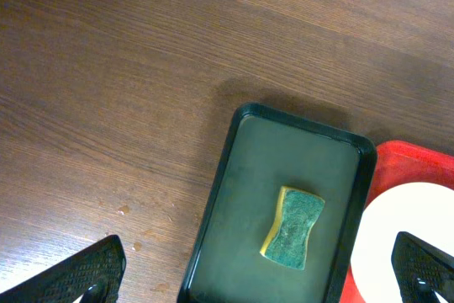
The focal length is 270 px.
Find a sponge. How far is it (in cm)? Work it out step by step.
Location: (299, 205)
Opposite edges: (280, 263), (304, 192)
Apparent span = √((304 - 280)² + (263 - 192)²) = 75 px
Physical span ≈ 9.2 cm
Distance from the camera = focal length × physical span / apparent span = 270 × 9.2 / 75 = 33.1 cm
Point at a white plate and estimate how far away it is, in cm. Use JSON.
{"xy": [419, 209], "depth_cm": 37.1}
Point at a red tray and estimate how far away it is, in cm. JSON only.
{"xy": [409, 163], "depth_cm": 38.3}
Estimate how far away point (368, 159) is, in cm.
35.9
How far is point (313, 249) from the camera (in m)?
0.364
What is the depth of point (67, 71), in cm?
36.7
